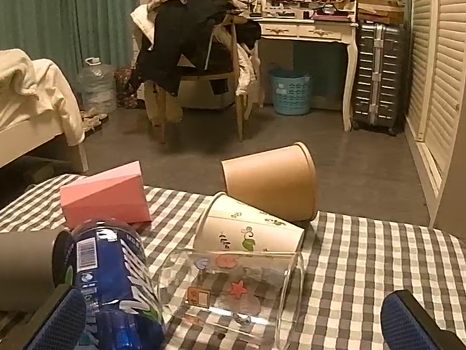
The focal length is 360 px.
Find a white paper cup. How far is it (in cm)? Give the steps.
Location: (230, 225)
Edges: (202, 218), (279, 252)
Apparent size = sqrt((279 - 202)^2 + (252 - 218)^2) = 84 px
Real size ≈ 6.8 cm
Distance = focal length * real size / apparent size = 360 * 6.8 / 84 = 29.1 cm
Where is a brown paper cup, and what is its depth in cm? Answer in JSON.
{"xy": [278, 183], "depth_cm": 34.7}
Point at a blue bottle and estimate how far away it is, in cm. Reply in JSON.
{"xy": [124, 323], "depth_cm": 20.4}
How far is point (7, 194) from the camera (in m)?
1.44
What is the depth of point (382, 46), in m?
1.91
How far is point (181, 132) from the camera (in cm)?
220.8
